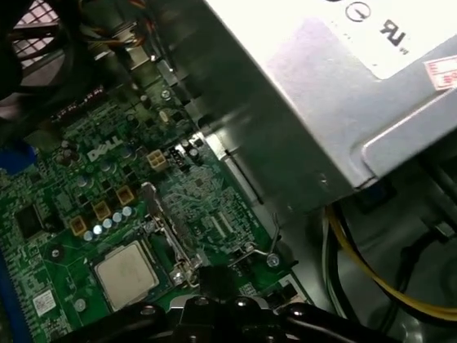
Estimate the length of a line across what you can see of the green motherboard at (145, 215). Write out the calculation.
Actual size ≈ 16.0 cm
Endpoints: (18, 300), (223, 165)
Apparent size = sqrt((223 - 18)^2 + (300 - 165)^2) = 245 px
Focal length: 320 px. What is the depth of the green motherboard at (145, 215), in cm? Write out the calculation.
Depth = focal length * actual size / apparent size = 320 * 16.0 / 245 = 20.9 cm
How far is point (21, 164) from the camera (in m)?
0.228
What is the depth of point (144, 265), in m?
0.198
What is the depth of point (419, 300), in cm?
18.3
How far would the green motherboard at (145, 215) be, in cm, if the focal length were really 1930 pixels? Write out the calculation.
Depth = focal length * actual size / apparent size = 1930 * 16.0 / 245 = 126.0 cm
